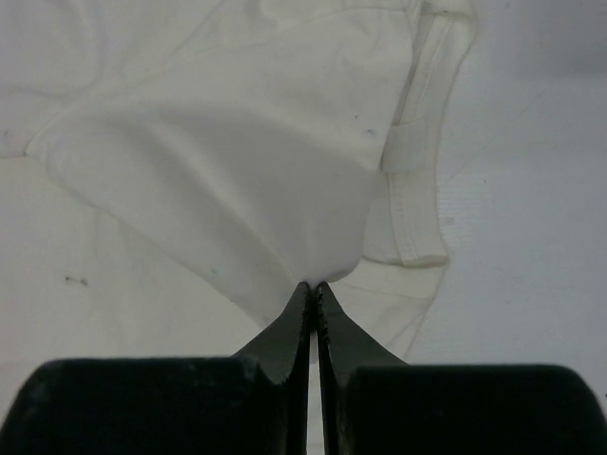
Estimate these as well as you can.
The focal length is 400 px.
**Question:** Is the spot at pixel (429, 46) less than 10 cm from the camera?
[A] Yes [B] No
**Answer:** [B] No

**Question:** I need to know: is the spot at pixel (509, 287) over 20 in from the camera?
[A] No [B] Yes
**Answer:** [A] No

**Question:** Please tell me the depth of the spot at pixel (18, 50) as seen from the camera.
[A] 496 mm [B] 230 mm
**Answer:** [B] 230 mm

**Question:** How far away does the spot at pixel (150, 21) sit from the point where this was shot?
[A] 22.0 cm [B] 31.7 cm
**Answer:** [A] 22.0 cm

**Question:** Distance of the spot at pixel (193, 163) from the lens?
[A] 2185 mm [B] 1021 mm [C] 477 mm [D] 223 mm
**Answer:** [D] 223 mm

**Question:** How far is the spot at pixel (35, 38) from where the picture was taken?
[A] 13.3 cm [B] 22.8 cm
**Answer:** [B] 22.8 cm

